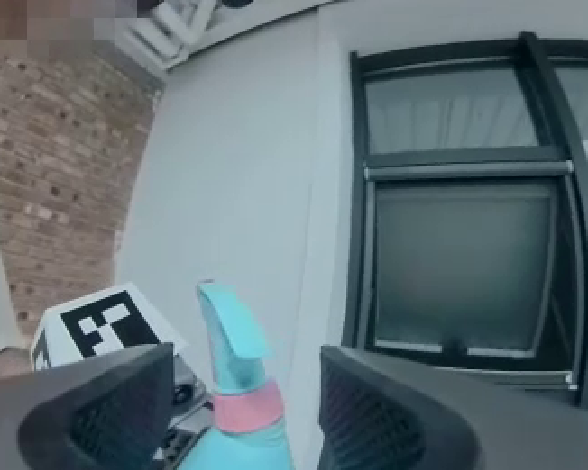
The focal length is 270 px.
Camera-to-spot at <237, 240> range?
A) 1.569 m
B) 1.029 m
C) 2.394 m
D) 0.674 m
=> B
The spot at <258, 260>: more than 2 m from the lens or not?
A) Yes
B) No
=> B
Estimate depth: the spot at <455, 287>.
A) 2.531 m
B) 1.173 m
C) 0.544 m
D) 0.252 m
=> B
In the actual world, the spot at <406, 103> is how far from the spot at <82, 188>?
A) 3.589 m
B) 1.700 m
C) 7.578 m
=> B
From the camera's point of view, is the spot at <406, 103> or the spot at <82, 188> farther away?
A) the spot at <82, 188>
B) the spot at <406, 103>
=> B
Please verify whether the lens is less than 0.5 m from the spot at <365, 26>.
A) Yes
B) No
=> B
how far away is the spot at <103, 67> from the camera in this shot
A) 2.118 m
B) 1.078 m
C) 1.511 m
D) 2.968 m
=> B
